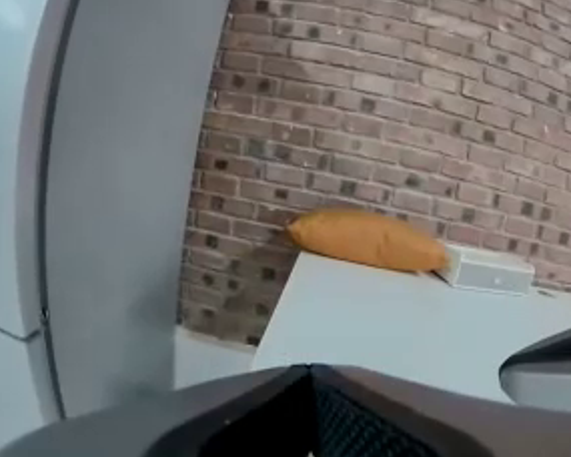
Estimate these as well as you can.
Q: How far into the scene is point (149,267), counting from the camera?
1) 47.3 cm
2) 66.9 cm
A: 2) 66.9 cm
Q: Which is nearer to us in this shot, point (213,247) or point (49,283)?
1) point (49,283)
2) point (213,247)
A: 1) point (49,283)
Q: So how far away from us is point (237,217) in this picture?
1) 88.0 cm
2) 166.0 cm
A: 1) 88.0 cm
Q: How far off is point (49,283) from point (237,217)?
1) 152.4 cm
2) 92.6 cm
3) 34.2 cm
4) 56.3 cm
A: 4) 56.3 cm
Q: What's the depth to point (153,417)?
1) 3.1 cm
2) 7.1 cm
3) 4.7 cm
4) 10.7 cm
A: 2) 7.1 cm
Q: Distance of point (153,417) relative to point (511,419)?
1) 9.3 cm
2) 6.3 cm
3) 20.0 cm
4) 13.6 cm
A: 1) 9.3 cm
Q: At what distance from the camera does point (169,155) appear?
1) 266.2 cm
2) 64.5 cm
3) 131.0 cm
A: 2) 64.5 cm
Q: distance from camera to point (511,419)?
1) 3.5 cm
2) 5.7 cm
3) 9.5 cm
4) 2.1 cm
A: 2) 5.7 cm
